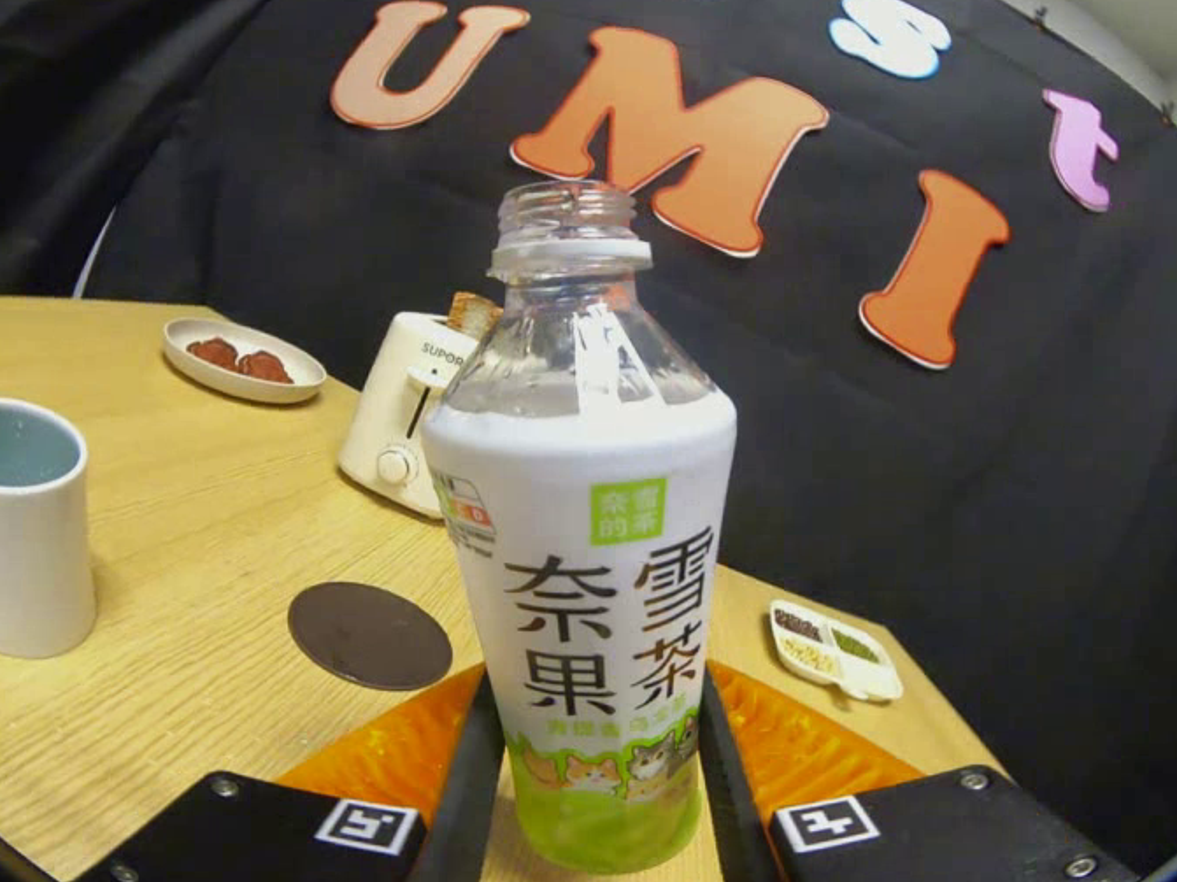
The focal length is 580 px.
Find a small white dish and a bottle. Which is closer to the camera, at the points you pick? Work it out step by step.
Small white dish: pixel (193, 327), depth ~ 45.5 cm
Bottle: pixel (583, 419), depth ~ 8.2 cm
Depths: 8.2 < 45.5
Answer: bottle
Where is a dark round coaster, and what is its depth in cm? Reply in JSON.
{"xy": [365, 630], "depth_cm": 23.6}
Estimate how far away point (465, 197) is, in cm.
66.4
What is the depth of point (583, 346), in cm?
8.9
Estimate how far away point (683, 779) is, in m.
0.117
